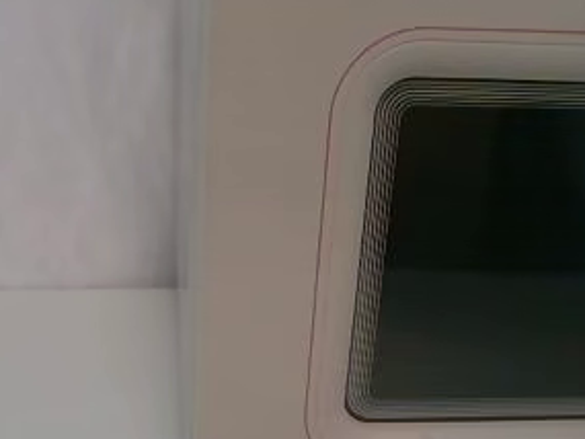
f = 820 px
Along the optical axis, what's the offset from the spot at [536, 386] to the spot at [113, 218]?
=> About 25.0cm
Calculate the distance from the spot at [444, 156] to the spot at [113, 218].
=> About 33.6cm
Estimate how far the spot at [536, 386] lies from the spot at [144, 195] in the physical scene.
=> About 32.3cm
Please tell me the depth of the spot at [99, 218] as seen from the camera.
=> About 55.1cm
At what distance from the camera does the spot at [444, 156] appear?
=> About 26.5cm
